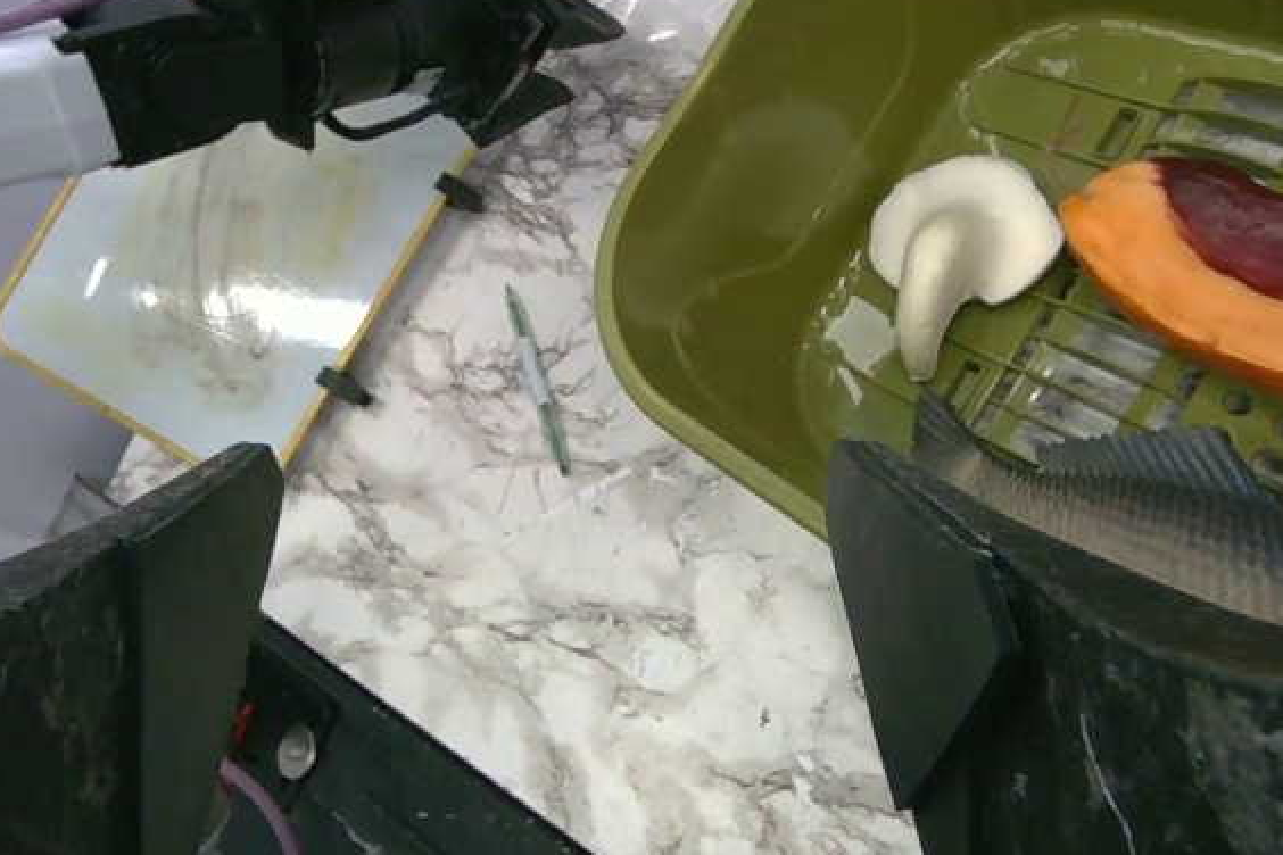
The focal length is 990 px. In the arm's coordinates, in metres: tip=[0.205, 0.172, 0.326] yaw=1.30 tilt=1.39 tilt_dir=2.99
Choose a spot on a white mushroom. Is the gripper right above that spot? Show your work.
White mushroom: pixel (963, 242)
Spot straight below the gripper: (1018, 688)
Offset right in the picture ≈ 0.025 m (measured in the arm's xy plane; from this camera angle, the point appears left of the landing spot)
Offset up in the picture ≈ 0.165 m
Picture right, in the arm's axes = (cos(yaw), sin(yaw)) = (cos(1.30), sin(1.30)) = (0.267, 0.964)
Picture up, in the arm's axes = (-sin(yaw), cos(yaw)) = (-0.964, 0.267)
Move = offset right × picture right + offset up × picture up = 0.025 × (0.267, 0.964) + 0.165 × (-0.964, 0.267) = (-0.152, 0.068) m
Target = tip + move = (0.205, 0.172) + (-0.152, 0.068) = (0.053, 0.240) m
Length of the move = √((-0.152)² + 0.068²) = 0.167 m
Lined up (within 0.02 m)? 0.167 ≥ 0.02, so no
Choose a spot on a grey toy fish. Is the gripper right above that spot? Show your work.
Grey toy fish: pixel (1149, 501)
Spot straight below the gripper: (1018, 688)
Offset right in the picture ≈ 0.066 m
Offset up in the picture ≈ 0.050 m
Picture right, in the arm's axes = (cos(yaw), sin(yaw)) = (cos(1.30), sin(1.30)) = (0.267, 0.964)
Picture up, in the arm's axes = (-sin(yaw), cos(yaw)) = (-0.964, 0.267)
Move = offset right × picture right + offset up × picture up = 0.066 × (0.267, 0.964) + 0.050 × (-0.964, 0.267) = (-0.031, 0.077) m
Target = tip + move = (0.205, 0.172) + (-0.031, 0.077) = (0.174, 0.249) m
Length of the move = √((-0.031)² + 0.077²) = 0.083 m
Lined up (within 0.02 m)? 0.083 ≥ 0.02, so no
